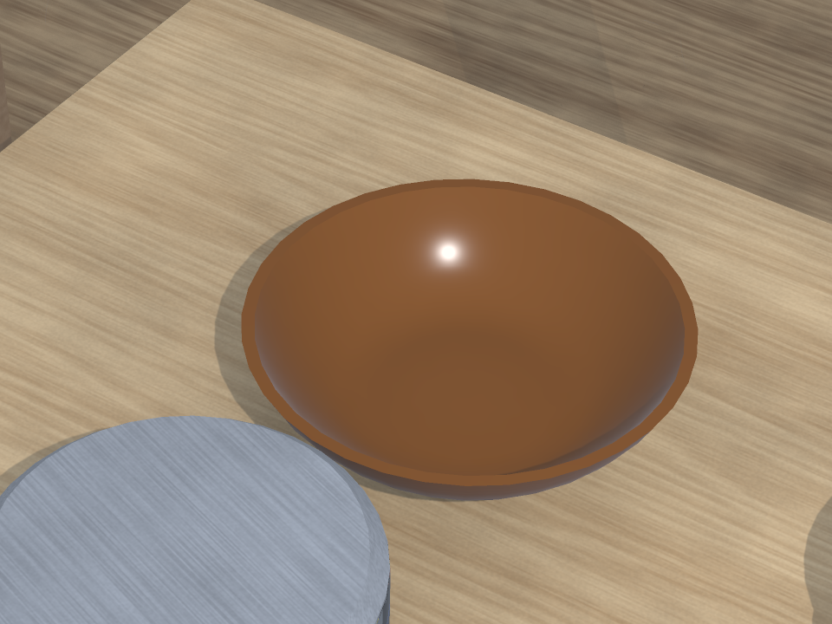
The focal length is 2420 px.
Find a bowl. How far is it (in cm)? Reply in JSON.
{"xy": [469, 337], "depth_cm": 57.8}
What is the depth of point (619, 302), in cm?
57.2
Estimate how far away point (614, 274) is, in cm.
57.4
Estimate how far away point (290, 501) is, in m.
0.494
